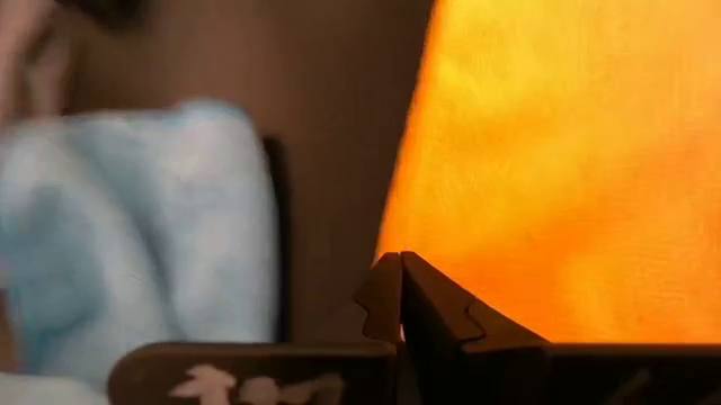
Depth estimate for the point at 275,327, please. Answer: Close to 135 mm.
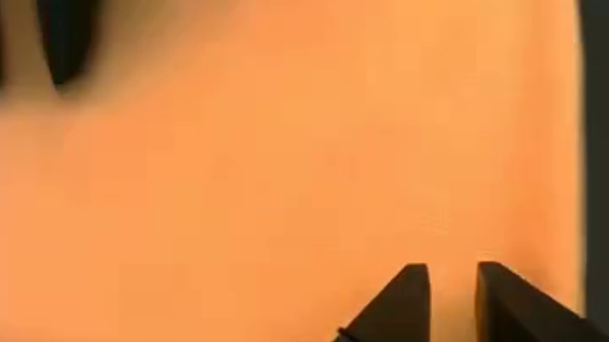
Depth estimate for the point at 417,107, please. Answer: Close to 155 mm.
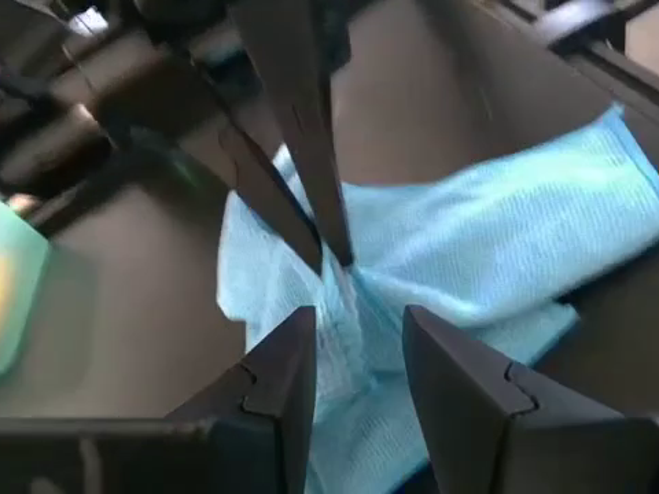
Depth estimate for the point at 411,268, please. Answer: Close to 203 mm.
